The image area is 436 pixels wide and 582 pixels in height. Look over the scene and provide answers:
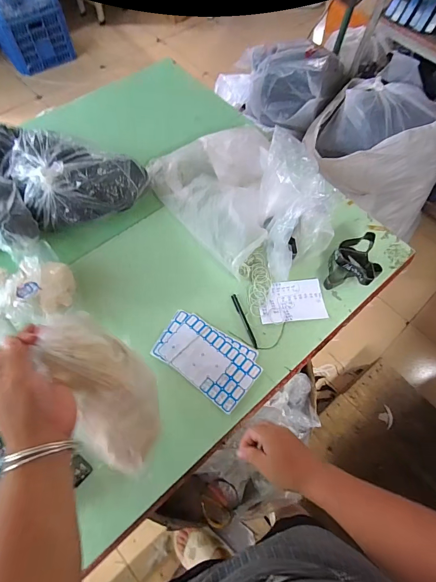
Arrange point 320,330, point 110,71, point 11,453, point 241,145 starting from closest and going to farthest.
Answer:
1. point 11,453
2. point 320,330
3. point 241,145
4. point 110,71

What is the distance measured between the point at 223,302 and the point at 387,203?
106.9 cm

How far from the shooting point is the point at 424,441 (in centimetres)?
126.4

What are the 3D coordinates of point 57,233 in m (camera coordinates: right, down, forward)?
(-0.386, -0.137, 0.803)

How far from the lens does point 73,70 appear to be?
6.932ft

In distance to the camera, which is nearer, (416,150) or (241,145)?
(241,145)

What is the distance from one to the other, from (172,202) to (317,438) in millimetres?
1009

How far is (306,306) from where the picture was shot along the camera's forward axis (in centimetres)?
78.1

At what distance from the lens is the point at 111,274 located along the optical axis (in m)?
0.80

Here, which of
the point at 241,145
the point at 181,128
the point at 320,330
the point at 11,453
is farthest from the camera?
the point at 181,128

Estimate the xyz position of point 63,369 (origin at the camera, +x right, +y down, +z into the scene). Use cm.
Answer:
(-17.9, 9.1, 38.6)

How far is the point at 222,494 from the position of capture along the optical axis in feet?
2.77

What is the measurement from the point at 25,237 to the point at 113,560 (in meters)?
1.11

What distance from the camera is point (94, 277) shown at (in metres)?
0.78

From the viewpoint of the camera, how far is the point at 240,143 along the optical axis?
0.91 m

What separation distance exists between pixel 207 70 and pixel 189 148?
5.385ft

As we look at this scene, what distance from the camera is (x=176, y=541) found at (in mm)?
1054

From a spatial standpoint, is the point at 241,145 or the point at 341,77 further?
the point at 341,77

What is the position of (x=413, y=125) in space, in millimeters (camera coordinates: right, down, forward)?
(742, -626, 1266)

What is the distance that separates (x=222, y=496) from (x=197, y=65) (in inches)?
94.92

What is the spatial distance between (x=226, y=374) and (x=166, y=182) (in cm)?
52.4

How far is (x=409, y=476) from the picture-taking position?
1240 millimetres

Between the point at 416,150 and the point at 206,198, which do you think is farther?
the point at 416,150
